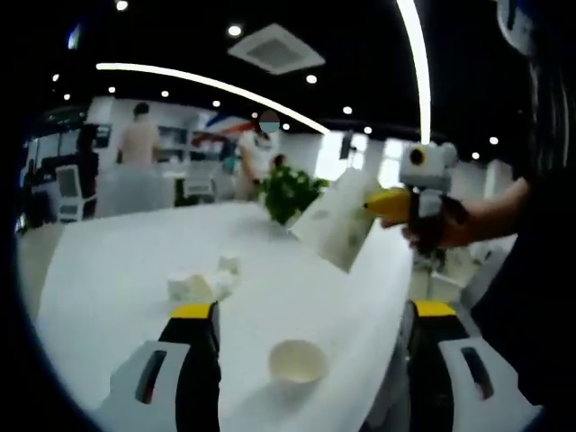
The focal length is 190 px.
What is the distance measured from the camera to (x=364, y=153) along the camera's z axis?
16.809 ft

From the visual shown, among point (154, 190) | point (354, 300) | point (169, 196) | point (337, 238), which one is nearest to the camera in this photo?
point (337, 238)

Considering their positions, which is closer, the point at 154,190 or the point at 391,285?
the point at 391,285

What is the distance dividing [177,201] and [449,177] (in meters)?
3.026

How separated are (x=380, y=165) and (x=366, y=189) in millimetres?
5369

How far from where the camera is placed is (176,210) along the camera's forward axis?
90.5cm

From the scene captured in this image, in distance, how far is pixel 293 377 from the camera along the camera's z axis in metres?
0.166

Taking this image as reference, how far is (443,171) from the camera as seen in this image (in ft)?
0.662

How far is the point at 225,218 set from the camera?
95.3cm

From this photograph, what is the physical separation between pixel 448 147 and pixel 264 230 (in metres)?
0.807

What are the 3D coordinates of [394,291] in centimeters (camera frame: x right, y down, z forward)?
(28.0, 22.6, 55.1)

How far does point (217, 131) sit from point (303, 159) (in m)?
2.807

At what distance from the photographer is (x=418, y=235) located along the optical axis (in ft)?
0.727

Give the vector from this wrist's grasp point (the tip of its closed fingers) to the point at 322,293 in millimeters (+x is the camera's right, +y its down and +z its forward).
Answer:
(41, 145, 369)

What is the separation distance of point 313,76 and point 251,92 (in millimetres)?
1741

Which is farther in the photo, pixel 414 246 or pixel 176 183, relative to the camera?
pixel 176 183

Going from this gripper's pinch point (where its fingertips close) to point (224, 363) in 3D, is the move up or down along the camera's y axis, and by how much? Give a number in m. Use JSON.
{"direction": "down", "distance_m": 0.184}

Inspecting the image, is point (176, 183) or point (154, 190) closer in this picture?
point (154, 190)

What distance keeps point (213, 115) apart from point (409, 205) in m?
5.934

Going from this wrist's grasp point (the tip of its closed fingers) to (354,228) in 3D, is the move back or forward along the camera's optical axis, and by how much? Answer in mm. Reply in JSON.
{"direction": "forward", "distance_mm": 35}

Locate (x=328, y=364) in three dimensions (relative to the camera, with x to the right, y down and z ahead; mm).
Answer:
(35, 255, 274)

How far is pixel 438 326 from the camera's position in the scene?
0.214 ft

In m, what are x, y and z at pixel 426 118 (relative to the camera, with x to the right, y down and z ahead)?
(2.160, -1.893, 2.658)

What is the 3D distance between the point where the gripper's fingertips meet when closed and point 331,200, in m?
0.083

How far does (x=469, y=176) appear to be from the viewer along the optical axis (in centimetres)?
359.5

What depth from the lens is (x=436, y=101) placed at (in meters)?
2.406

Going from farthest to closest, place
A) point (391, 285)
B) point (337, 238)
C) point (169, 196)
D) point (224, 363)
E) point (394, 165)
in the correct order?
point (394, 165) → point (169, 196) → point (391, 285) → point (224, 363) → point (337, 238)
